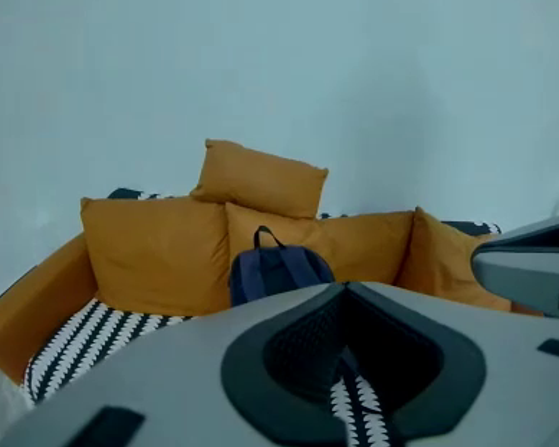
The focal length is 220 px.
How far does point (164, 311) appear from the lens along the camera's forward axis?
0.650 meters

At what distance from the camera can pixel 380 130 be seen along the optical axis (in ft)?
1.813

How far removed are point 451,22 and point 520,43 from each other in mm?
330

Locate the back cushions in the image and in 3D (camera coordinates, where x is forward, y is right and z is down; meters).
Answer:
(157, 249), at (0.606, -0.339, 0.078)

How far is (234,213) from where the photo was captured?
1.841 ft

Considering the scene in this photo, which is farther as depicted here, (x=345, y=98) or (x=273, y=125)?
(x=273, y=125)

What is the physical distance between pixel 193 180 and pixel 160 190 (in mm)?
142

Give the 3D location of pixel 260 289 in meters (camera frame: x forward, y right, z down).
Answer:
(0.452, -0.040, 0.133)

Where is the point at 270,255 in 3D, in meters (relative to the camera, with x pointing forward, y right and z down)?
(0.459, -0.018, 0.065)

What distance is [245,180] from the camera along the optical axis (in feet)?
1.858

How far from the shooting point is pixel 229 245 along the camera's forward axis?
22.84 inches

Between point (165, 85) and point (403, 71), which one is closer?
point (403, 71)

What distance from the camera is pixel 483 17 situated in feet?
0.963

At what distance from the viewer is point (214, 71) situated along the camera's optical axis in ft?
1.796

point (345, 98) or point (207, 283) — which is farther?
point (207, 283)

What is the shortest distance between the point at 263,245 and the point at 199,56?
0.569 m

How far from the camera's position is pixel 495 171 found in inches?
21.00

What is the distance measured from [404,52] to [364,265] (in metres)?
0.631
